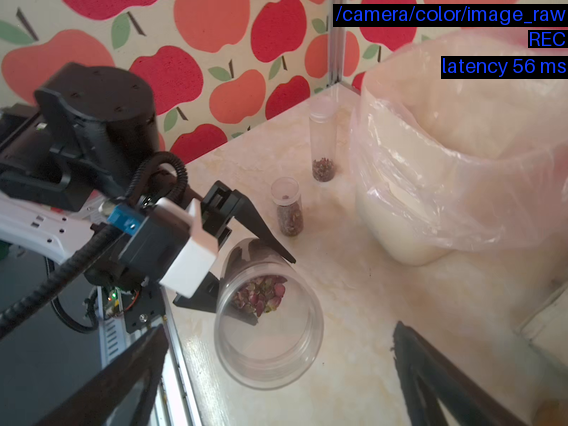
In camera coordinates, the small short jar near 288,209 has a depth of 44.0 centimetres.
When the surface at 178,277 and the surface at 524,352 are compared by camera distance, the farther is the surface at 524,352.
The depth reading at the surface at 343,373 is 37.0 centimetres.
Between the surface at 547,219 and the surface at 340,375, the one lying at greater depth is the surface at 340,375.
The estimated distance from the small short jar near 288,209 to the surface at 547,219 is 31.9 centimetres.
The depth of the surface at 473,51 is 32.5 centimetres.
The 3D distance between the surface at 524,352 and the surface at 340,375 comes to 26.3 centimetres.
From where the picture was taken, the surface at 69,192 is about 18.2 centimetres away.
